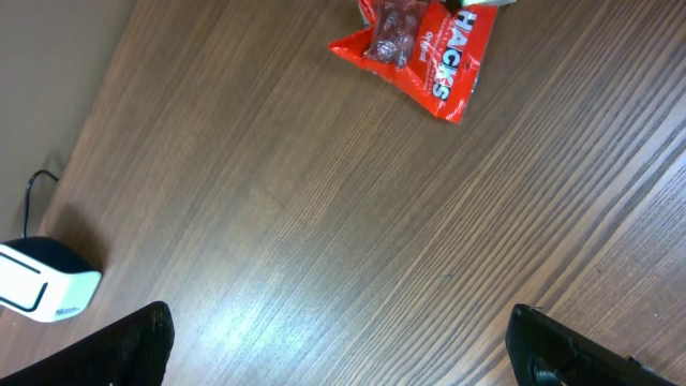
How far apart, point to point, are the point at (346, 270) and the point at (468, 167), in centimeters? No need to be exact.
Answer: Estimated: 19 centimeters.
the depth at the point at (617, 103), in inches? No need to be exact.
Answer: Close to 13 inches.
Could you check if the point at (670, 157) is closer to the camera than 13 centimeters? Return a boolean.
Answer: False
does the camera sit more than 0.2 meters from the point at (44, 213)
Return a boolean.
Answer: True
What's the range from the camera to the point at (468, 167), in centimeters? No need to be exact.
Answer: 38 centimeters.
